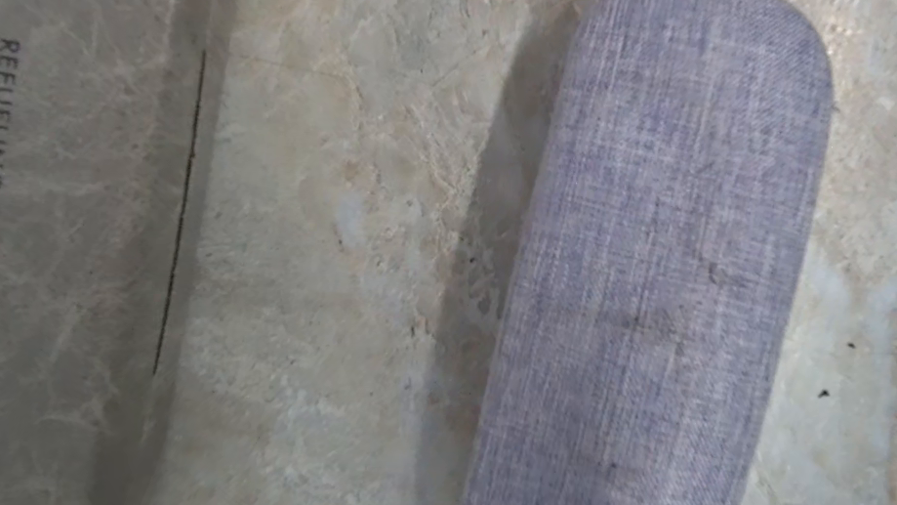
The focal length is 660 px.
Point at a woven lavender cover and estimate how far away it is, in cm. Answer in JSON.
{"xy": [688, 131], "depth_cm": 13.8}
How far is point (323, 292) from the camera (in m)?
0.175
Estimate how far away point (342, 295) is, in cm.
17.5
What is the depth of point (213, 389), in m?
0.176
